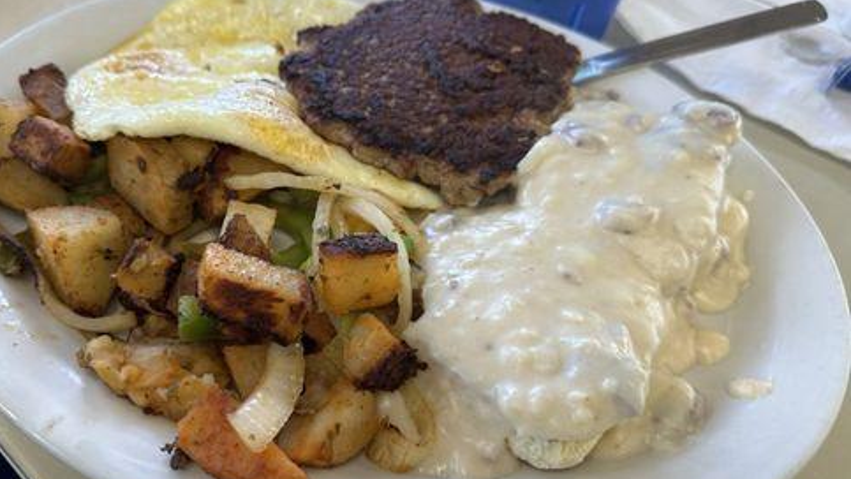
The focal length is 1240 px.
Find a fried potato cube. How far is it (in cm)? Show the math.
Pixel: (155, 372)
Opposite edges: (78, 358), (226, 383)
Size in pixels = sqrt((226 - 78)^2 + (383 - 358)^2) = 150 px
Actual size ≈ 4.0 cm
Distance = focal length * actual size / size in pixels = 1240 * 4.0 / 150 = 33.1 cm
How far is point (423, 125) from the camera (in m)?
0.393
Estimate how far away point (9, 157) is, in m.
0.371
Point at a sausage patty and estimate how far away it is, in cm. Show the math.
Pixel: (432, 90)
Opposite edges: (281, 73), (569, 101)
Size in pixels = sqrt((569 - 281)^2 + (101 - 73)^2) = 289 px
Actual size ≈ 9.5 cm
Distance = focal length * actual size / size in pixels = 1240 * 9.5 / 289 = 40.8 cm
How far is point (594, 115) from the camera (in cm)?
39.9
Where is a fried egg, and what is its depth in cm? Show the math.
Pixel: (224, 83)
Opposite edges: (87, 66), (439, 199)
Size in pixels = sqrt((439 - 87)^2 + (199 - 66)^2) = 376 px
Actual size ≈ 12.2 cm
Distance = focal length * actual size / size in pixels = 1240 * 12.2 / 376 = 40.2 cm
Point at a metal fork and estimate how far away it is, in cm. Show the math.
Pixel: (703, 39)
Opposite edges: (577, 71), (827, 11)
Size in pixels = sqrt((827 - 577)^2 + (71 - 11)^2) = 257 px
Actual size ≈ 8.8 cm
Distance = focal length * actual size / size in pixels = 1240 * 8.8 / 257 = 42.5 cm
